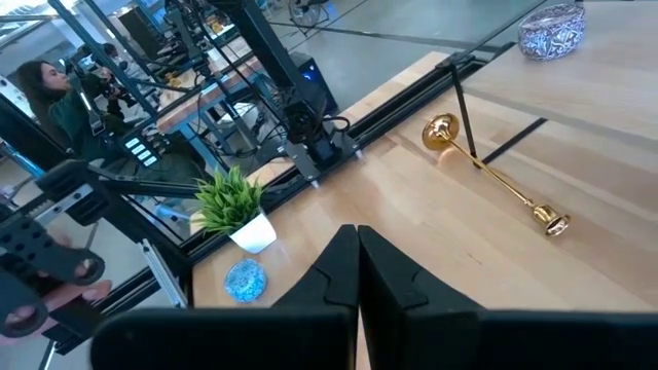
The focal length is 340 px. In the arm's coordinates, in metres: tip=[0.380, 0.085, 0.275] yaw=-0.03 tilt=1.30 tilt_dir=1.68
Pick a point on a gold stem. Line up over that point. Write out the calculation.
Gold stem: at (517, 193)
Spot straight below the gripper: below the image
Error right in the image ≈ 0.118 m
Error up in the image ≈ 0.262 m
Image right, in the arm's axes = (cos(yaw), sin(yaw)) = (cos(-0.03), sin(-0.03)) = (1.000, -0.030)
Image up, in the arm's axes = (-sin(yaw), cos(yaw)) = (0.030, 1.000)
Move = error right × image right + error up × image up = 0.118 × (1.000, -0.030) + 0.262 × (0.030, 1.000) = (0.126, 0.258) m
New position = tip + move = (0.380, 0.085) + (0.126, 0.258) = (0.506, 0.343) m
Length of the move = √(0.126² + 0.258²) = 0.287 m
Lined up before the move (within 0.02 m)? 0.287 ≥ 0.02, so no
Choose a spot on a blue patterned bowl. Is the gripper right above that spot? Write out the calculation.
Blue patterned bowl: at (551, 30)
Spot straight below the gripper: below the image
Error right in the image ≈ 0.197 m
Error up in the image ≈ 0.300 m
Image right, in the arm's axes = (cos(yaw), sin(yaw)) = (cos(-0.03), sin(-0.03)) = (1.000, -0.030)
Image up, in the arm's axes = (-sin(yaw), cos(yaw)) = (0.030, 1.000)
Move = error right × image right + error up × image up = 0.197 × (1.000, -0.030) + 0.300 × (0.030, 1.000) = (0.206, 0.294) m
New position = tip + move = (0.380, 0.085) + (0.206, 0.294) = (0.586, 0.379) m
Length of the move = √(0.206² + 0.294²) = 0.359 m
Lined up (within 0.02 m)? 0.359 ≥ 0.02, so no
